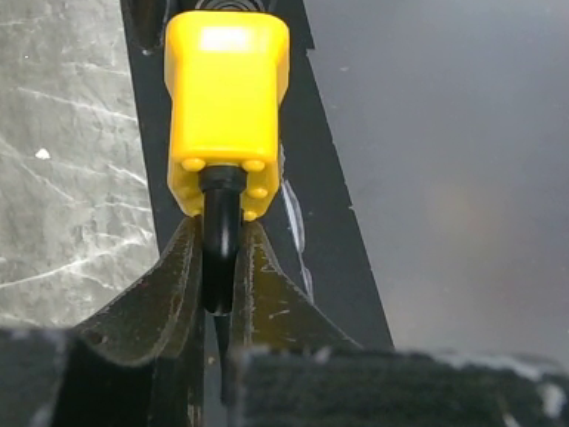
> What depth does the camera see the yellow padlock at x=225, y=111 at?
0.118 m
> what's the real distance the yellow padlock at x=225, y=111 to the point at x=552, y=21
0.590 m
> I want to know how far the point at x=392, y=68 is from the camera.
0.519 m
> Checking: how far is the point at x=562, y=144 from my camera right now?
0.549 m
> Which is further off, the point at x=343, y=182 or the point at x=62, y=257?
the point at x=343, y=182
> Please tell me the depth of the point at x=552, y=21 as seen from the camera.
0.599 m
